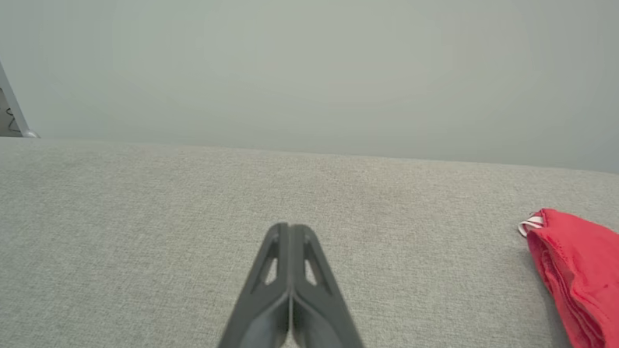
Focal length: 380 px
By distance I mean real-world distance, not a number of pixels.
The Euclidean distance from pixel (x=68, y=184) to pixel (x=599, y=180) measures 57.8cm.
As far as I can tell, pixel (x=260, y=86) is 65.5cm from the camera.
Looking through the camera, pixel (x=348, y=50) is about 60.1cm away.
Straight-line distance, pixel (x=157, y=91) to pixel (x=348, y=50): 35.3cm.
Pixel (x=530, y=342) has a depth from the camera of 24.2cm.
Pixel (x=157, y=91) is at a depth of 69.4cm.
